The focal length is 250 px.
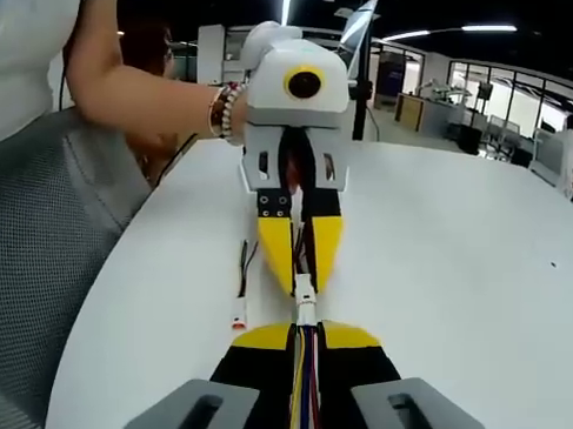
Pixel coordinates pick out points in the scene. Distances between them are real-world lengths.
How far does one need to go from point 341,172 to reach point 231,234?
0.14 metres

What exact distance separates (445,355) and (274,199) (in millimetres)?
177

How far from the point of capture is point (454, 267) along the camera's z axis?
0.728 feet

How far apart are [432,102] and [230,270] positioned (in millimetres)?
5101

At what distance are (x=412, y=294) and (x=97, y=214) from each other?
1.176 feet

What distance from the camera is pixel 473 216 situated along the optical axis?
1.029 feet

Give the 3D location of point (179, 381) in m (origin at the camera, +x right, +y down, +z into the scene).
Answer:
(-0.073, 0.111, 0.128)

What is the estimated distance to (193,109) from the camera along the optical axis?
0.25 metres

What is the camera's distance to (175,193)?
340 mm

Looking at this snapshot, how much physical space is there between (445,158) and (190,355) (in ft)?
2.29

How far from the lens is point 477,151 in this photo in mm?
3400

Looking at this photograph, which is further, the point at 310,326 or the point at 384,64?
the point at 384,64

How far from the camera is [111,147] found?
0.910 ft

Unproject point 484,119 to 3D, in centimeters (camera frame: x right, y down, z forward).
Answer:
(396.8, -195.5, 358.4)

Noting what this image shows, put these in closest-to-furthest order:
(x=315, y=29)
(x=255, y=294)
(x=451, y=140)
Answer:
(x=255, y=294), (x=451, y=140), (x=315, y=29)

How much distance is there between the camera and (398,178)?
0.42m

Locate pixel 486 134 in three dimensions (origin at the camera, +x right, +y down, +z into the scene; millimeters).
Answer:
(3998, -1633, 3622)

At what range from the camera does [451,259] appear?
9.19 inches

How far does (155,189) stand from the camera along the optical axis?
350mm

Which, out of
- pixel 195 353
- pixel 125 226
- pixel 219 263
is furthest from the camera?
pixel 125 226

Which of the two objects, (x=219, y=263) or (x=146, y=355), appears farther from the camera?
(x=219, y=263)

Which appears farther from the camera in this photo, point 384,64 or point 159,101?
point 384,64

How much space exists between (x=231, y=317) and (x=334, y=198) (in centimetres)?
11.9
